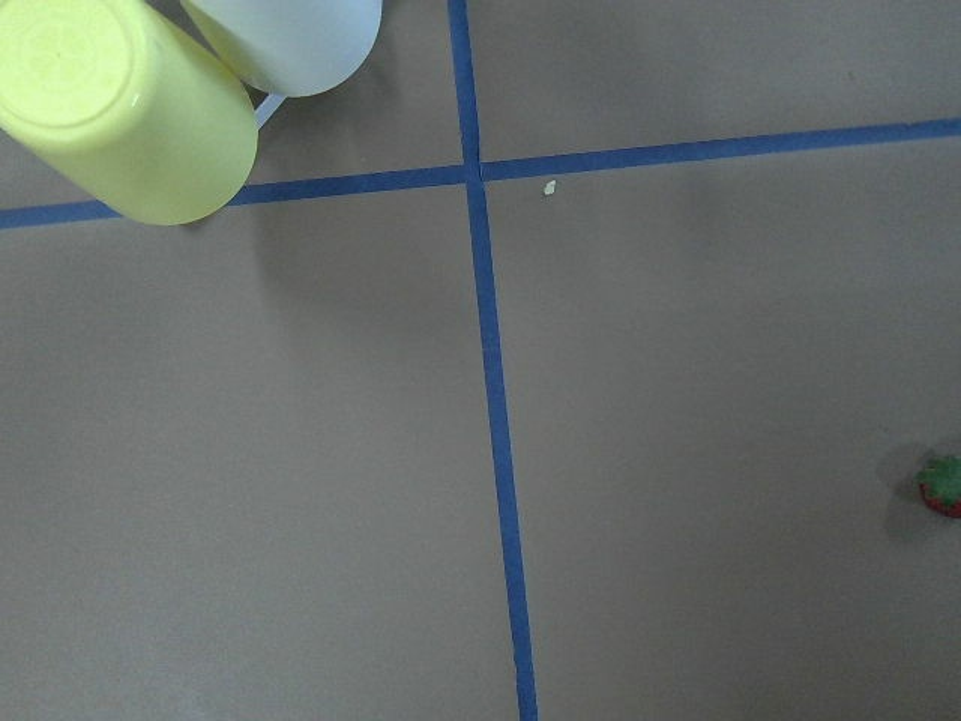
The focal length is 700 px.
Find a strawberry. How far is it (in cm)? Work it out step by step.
Pixel: (939, 481)
Endpoints: (938, 457), (938, 511)
Size in pixels = 511 - 457 = 54 px
Actual size ≈ 2.8 cm
Distance = focal length × actual size / size in pixels = 700 × 2.8 / 54 = 36.3 cm
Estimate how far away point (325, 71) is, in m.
0.273
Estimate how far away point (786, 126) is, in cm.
36.7
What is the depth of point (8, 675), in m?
0.364
